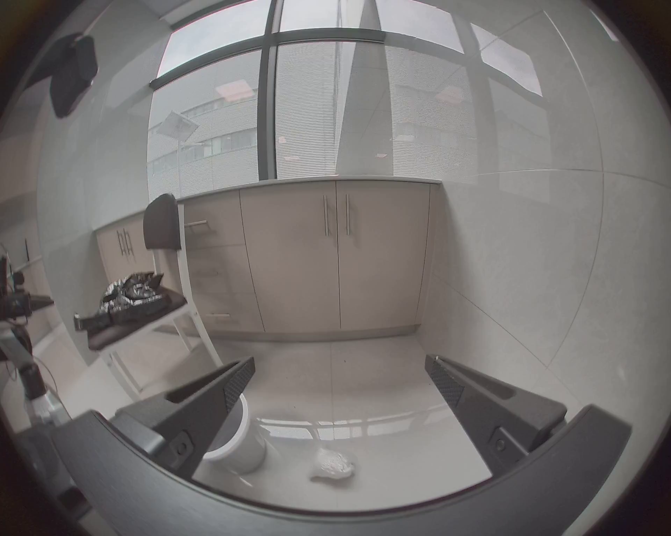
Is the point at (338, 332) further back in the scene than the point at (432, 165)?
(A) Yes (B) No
(A)
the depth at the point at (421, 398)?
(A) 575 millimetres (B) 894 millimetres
(A)
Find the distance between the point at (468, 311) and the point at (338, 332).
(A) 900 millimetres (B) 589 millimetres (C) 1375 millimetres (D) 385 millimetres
(B)
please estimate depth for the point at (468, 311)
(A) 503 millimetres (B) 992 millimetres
(A)
